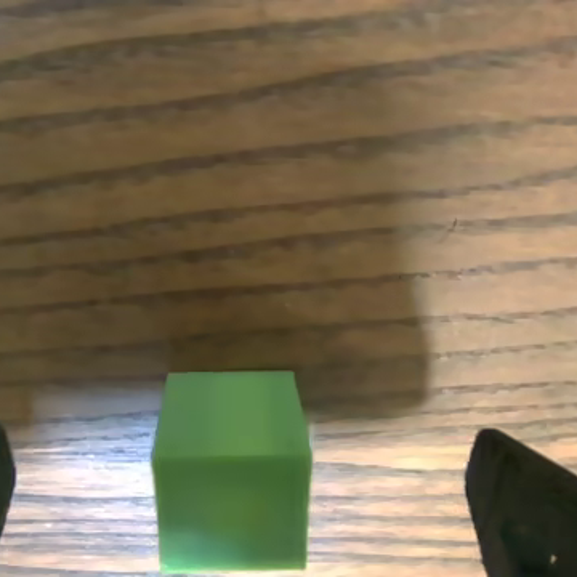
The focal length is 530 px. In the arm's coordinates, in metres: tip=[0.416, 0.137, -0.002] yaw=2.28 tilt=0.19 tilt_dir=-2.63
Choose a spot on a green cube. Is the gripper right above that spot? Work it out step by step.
Green cube: pixel (231, 465)
Going straight down, the gripper lands at: (237, 455)
Gap right in the image ≈ -0.001 m
Gap up in the image ≈ 0.009 m
Image right, in the arm's axes = (cos(yaw), sin(yaw)) = (cos(2.28), sin(2.28)) = (-0.651, 0.759)
Image up, in the arm's axes = (-sin(yaw), cos(yaw)) = (-0.759, -0.651)
Move = gap right × image right + gap up × image up = -0.001 × (-0.651, 0.759) + 0.009 × (-0.759, -0.651) = (-0.006, -0.007) m
Target = tip + move = (0.416, 0.137) + (-0.006, -0.007) = (0.410, 0.130) m
Distance to move = √((-0.006)² + (-0.007)²) = 0.009 m
Lined up (within 0.02 m)? 0.009 < 0.02, so yes
